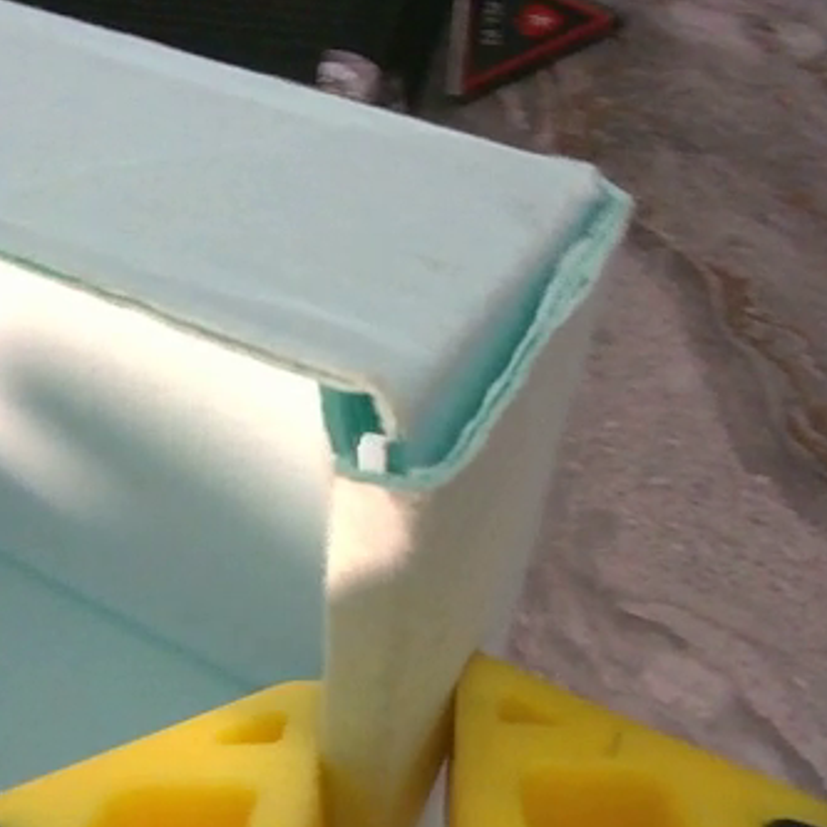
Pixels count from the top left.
<question>Current distance from fingertips to the paper box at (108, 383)?</question>
<answer>Distance is 6.5 cm.</answer>
<question>To point the jaws dead-on at the red triangle sticker, how much should they move horizontally and vertically in the tool frame?</question>
<answer>Correction is 5.3 cm right and 2.8 cm up.</answer>
